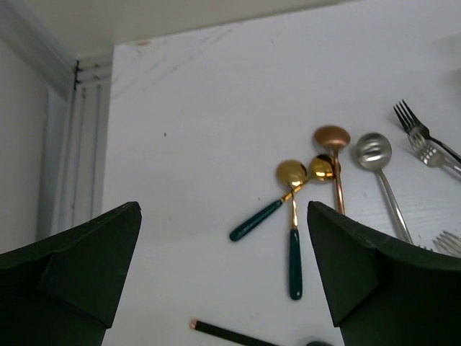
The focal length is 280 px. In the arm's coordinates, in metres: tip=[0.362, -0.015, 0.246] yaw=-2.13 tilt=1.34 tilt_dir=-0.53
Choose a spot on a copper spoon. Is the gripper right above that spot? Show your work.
Copper spoon: pixel (332, 137)
Spot straight below the gripper: (251, 268)
Offset right in the picture ≈ 0.119 m
Offset up in the picture ≈ 0.169 m
Picture right, in the arm's axes = (cos(yaw), sin(yaw)) = (cos(-2.13), sin(-2.13)) = (-0.531, -0.848)
Picture up, in the arm's axes = (-sin(yaw), cos(yaw)) = (0.848, -0.531)
Move = offset right × picture right + offset up × picture up = 0.119 × (-0.531, -0.848) + 0.169 × (0.848, -0.531) = (0.080, -0.191) m
New position = tip + move = (0.362, -0.015) + (0.080, -0.191) = (0.442, -0.206) m
Distance to move = √(0.080² + (-0.191)²) = 0.207 m
Lined up (within 0.02 m)? 0.207 ≥ 0.02, so no
